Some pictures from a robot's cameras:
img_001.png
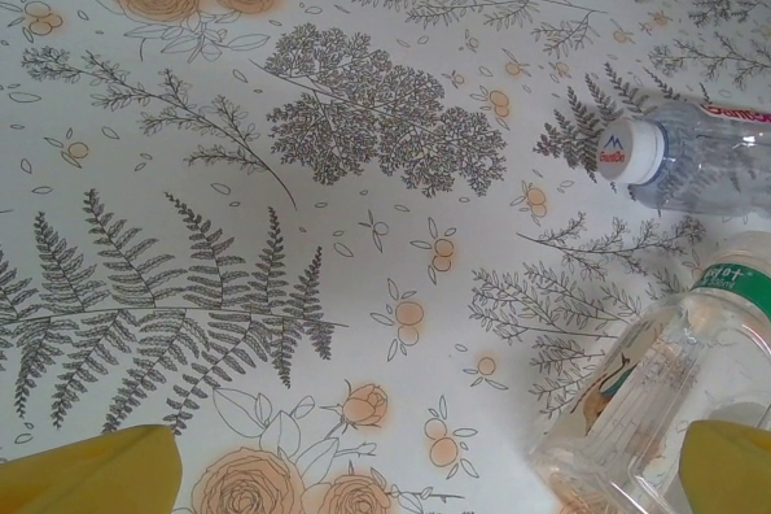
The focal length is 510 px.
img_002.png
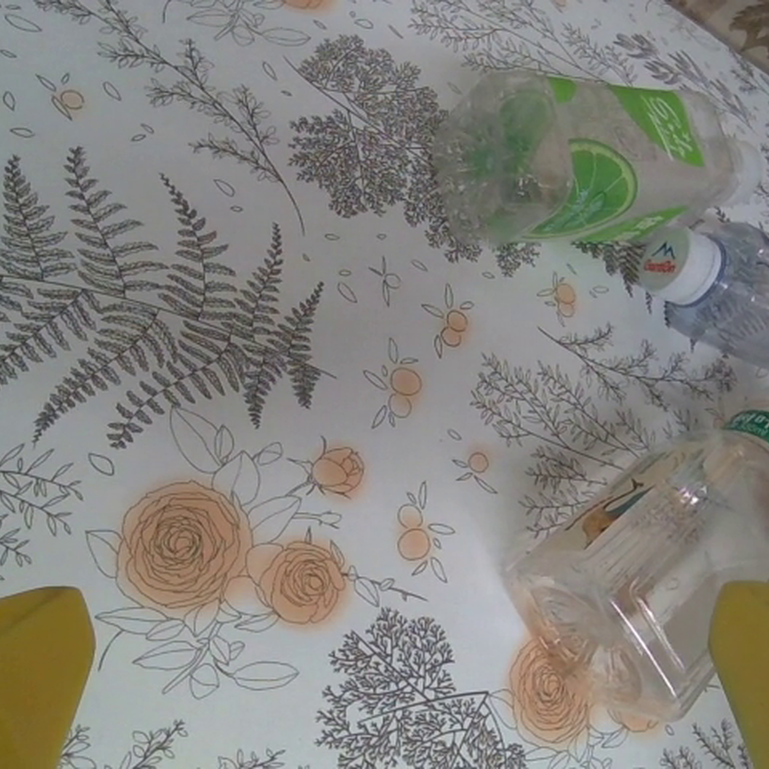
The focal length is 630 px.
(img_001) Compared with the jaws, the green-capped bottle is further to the right in the image.
